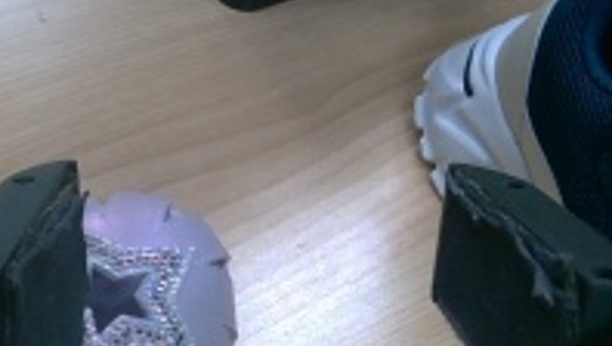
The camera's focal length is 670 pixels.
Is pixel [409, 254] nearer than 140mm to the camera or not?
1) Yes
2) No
2
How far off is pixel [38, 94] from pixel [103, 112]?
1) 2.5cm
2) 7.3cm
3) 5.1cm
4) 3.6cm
1
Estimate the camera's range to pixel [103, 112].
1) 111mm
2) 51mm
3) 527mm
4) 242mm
4
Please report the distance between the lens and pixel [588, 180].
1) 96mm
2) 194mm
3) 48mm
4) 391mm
2
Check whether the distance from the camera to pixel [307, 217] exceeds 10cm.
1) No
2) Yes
2
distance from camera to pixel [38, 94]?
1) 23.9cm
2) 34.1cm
1
